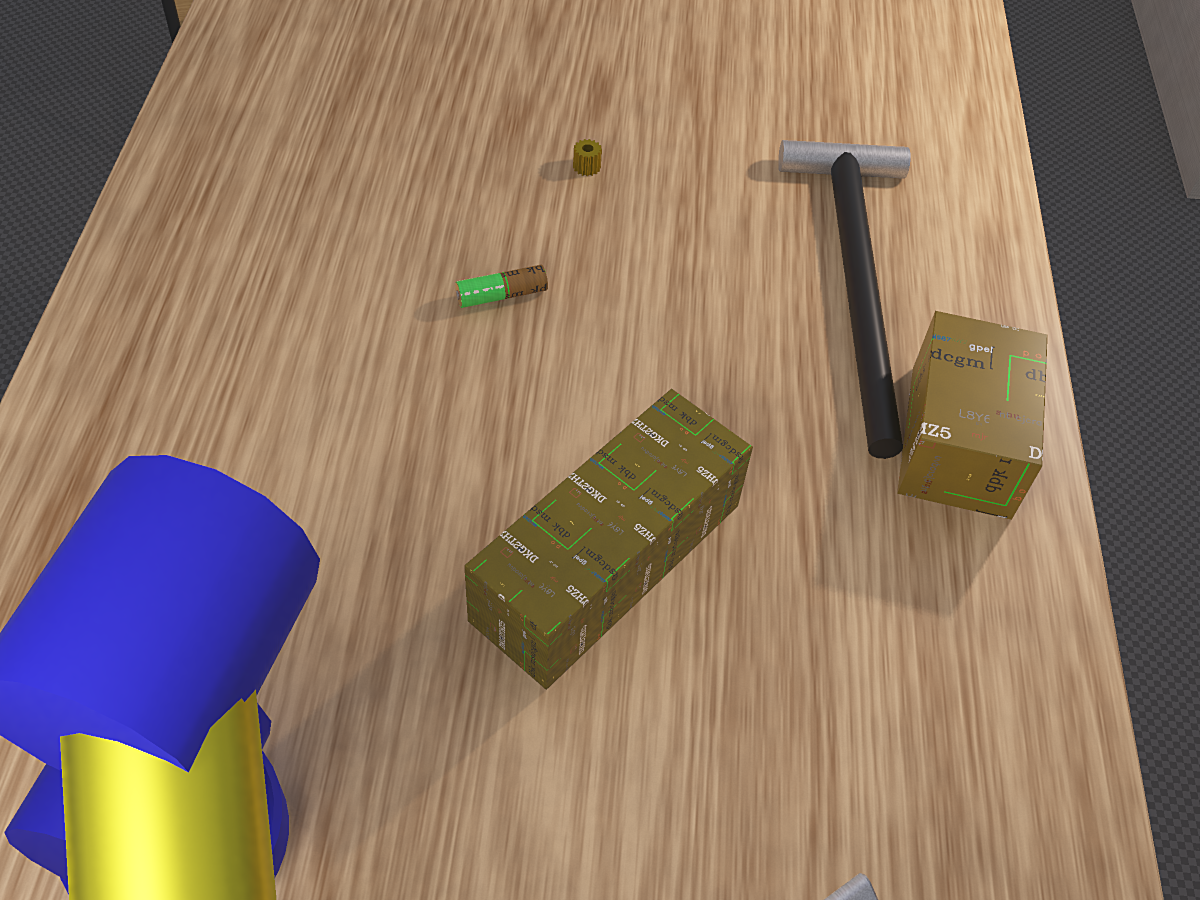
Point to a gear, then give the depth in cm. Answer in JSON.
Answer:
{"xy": [587, 157], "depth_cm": 106.9}

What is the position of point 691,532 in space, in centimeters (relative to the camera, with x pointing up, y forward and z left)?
(-5.5, 83.7, -6.1)

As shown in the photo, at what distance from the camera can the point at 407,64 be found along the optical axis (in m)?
1.16

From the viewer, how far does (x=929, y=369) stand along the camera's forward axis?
0.89m

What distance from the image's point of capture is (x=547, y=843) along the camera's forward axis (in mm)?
738

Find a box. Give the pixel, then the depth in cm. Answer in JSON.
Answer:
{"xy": [975, 415], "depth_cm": 86.4}

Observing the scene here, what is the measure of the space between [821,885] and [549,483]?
32.4 centimetres

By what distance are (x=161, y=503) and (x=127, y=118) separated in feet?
7.49

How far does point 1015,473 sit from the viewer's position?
853 millimetres

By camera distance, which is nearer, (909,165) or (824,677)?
(824,677)

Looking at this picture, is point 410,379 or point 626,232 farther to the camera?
point 626,232

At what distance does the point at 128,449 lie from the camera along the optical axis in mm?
889

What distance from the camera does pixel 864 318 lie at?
3.182 feet

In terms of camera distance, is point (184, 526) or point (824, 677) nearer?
point (184, 526)

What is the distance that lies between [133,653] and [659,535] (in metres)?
0.40

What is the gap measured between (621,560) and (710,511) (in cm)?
9.7

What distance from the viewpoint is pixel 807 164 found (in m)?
1.09

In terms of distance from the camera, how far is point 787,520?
88.3 cm

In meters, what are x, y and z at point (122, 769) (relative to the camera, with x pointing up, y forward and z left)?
(-0.112, 0.442, 0.168)
